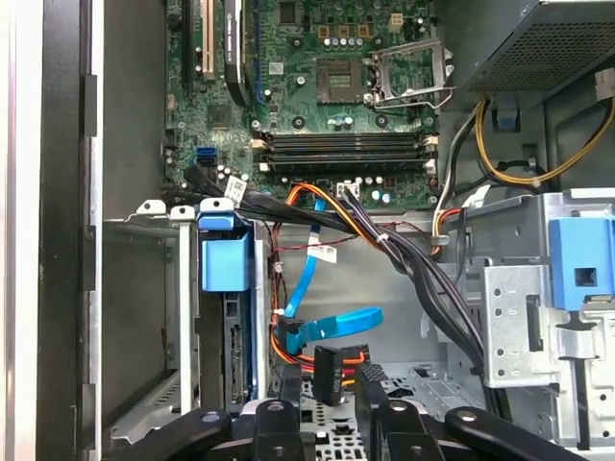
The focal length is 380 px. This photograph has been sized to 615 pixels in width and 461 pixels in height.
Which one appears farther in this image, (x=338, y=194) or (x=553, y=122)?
(x=553, y=122)

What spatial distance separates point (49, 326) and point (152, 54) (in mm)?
231

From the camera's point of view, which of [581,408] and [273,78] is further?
[273,78]

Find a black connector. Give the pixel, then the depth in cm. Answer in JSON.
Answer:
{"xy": [327, 372], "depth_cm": 17.0}

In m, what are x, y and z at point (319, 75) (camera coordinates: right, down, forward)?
(0.013, -0.145, 0.345)

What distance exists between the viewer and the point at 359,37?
34.7 cm

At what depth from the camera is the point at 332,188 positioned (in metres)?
0.328

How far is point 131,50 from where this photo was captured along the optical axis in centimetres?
25.8

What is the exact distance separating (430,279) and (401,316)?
11.4 centimetres

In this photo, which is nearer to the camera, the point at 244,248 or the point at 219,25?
the point at 244,248

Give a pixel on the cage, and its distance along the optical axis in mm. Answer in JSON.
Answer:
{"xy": [144, 317], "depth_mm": 289}

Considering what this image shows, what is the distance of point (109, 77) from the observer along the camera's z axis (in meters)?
0.215

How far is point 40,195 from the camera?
18.0cm

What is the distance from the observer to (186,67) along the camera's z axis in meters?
0.340

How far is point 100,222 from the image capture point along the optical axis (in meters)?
0.187

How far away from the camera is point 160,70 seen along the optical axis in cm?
33.2

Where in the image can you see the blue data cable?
(331, 325)

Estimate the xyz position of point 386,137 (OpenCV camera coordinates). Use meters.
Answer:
(0.072, -0.086, 0.337)

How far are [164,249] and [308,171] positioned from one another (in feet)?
0.488

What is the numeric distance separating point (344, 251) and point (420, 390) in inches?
5.25
